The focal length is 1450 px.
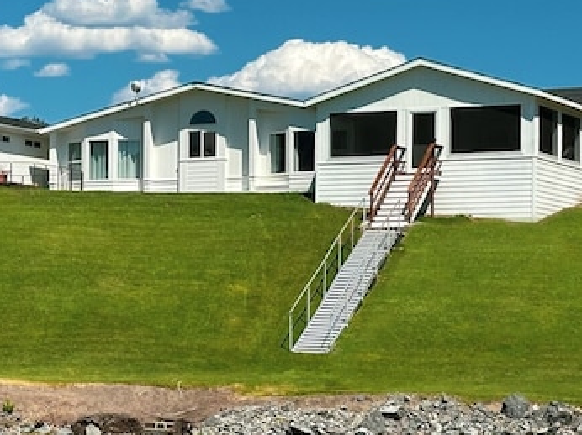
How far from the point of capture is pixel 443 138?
192 feet

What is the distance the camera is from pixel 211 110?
6493cm

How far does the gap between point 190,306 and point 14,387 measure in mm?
10050

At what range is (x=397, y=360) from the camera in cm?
4275

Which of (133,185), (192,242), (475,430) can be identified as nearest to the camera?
(475,430)

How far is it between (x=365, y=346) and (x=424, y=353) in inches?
73.7

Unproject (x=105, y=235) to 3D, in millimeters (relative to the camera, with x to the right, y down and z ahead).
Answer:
(-7115, 703, 55385)

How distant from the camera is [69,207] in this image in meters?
59.4

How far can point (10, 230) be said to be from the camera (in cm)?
5531

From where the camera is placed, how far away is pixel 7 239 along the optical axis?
5421 centimetres

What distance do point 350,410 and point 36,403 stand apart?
838 centimetres

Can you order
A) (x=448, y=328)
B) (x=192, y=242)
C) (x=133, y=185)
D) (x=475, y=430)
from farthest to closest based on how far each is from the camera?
(x=133, y=185)
(x=192, y=242)
(x=448, y=328)
(x=475, y=430)

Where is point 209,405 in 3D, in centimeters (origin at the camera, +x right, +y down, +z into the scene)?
(-216, 500, 3835)

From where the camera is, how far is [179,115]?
65.6 metres

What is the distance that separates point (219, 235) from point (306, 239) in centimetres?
337

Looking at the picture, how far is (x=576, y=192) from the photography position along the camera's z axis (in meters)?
60.4

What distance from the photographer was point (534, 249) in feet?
173

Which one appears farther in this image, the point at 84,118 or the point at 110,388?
the point at 84,118

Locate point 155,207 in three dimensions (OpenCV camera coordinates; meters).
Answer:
(-5.56, -0.42, 59.52)

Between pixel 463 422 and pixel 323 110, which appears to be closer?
pixel 463 422

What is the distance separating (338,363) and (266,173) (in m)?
22.2

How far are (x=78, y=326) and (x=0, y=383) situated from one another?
6.92 metres

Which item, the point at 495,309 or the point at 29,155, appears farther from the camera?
the point at 29,155
